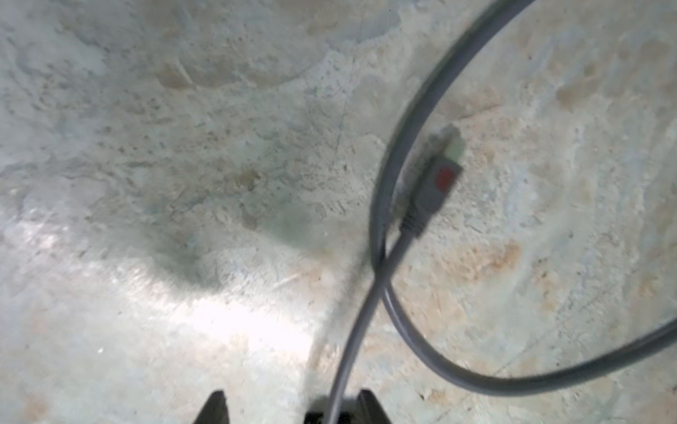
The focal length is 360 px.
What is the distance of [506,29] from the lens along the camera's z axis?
0.12 meters

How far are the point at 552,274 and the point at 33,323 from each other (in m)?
0.19

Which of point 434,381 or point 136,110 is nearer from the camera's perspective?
point 136,110

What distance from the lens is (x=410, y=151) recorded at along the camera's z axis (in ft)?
0.41

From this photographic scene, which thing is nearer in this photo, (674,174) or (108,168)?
(108,168)

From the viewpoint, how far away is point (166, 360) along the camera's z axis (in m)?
0.12

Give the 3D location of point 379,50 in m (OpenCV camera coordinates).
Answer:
(0.012, -0.047, 0.112)

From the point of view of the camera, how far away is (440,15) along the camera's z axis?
0.12 meters

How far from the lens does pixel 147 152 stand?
99mm

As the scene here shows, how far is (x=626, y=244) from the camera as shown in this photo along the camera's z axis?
17.1 cm

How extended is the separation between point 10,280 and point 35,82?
0.182 ft

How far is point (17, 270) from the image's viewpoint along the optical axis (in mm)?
96

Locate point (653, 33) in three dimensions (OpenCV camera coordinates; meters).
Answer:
(0.110, -0.060, 0.142)

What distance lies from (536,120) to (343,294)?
0.09 metres

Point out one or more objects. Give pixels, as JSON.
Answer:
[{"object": "grey cable", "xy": [344, 356]}]

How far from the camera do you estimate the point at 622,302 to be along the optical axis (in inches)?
7.15

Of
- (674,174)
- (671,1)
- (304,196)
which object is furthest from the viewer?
(674,174)

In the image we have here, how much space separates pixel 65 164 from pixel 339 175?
8.2cm
